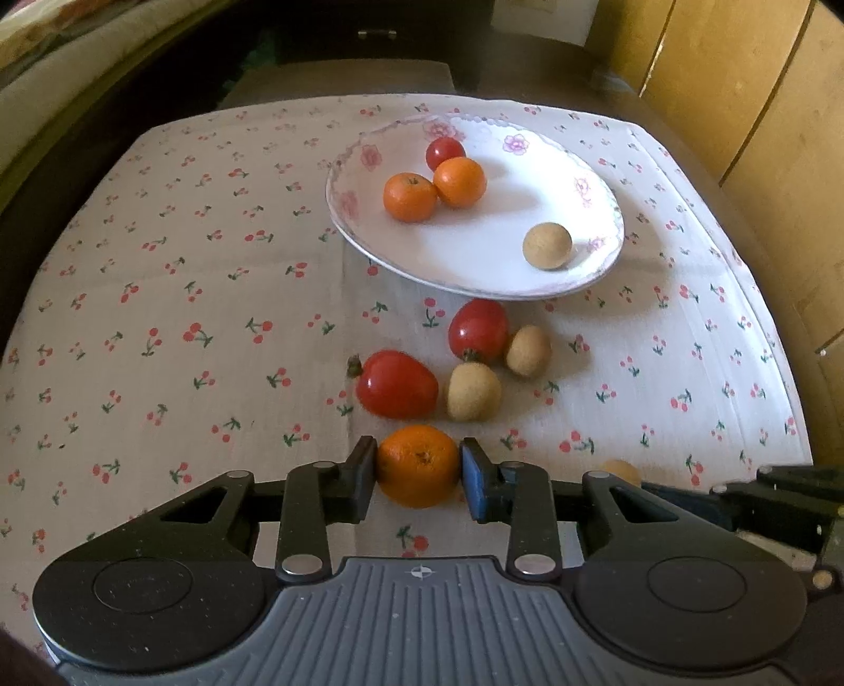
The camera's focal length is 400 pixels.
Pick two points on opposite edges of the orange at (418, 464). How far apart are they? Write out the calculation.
Actual span ≈ 3.1 cm
Edge pixels: (418, 425), (418, 508)
Span in the image = 508 − 425 = 83 px
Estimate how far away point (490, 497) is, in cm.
10.1
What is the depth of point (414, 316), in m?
0.21
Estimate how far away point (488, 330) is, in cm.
18.2
